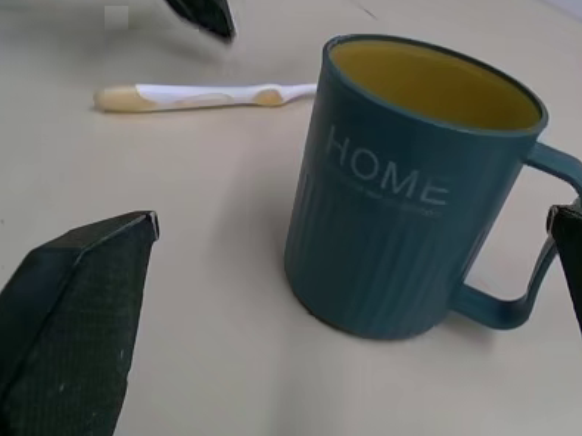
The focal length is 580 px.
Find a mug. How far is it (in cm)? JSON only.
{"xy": [423, 134], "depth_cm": 16.0}
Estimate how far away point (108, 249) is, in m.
0.081
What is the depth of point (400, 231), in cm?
17.9
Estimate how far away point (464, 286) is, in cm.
21.1
